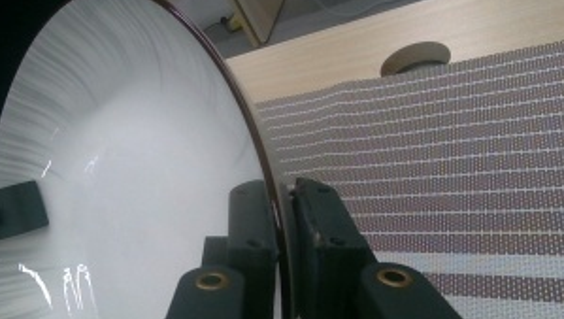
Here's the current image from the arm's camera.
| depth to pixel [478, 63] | 30 centimeters |
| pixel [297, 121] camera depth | 34 centimeters |
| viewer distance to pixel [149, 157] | 18 centimeters |
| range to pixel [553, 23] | 30 centimeters |
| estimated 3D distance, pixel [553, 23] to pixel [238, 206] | 30 centimeters |
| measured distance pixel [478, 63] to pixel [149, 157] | 24 centimeters |
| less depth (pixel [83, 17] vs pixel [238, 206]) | pixel [238, 206] |
